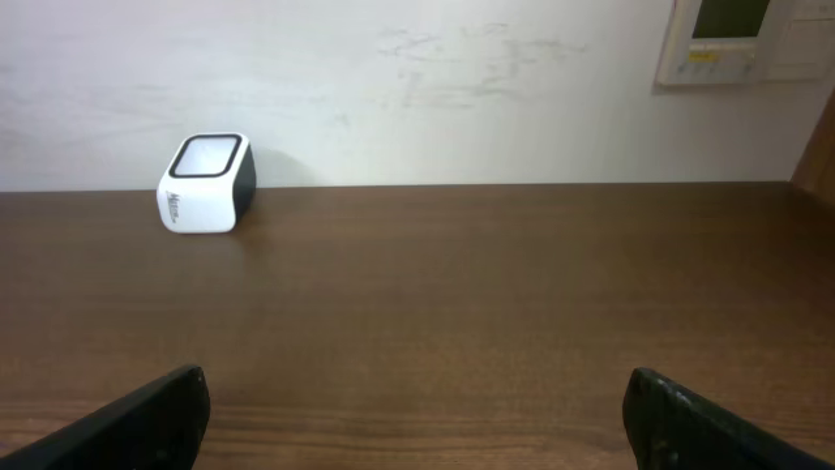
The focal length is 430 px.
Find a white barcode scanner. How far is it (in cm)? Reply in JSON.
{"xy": [206, 184], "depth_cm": 49.1}
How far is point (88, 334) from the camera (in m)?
0.359
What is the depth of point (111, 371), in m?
0.322
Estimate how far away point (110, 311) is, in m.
0.387
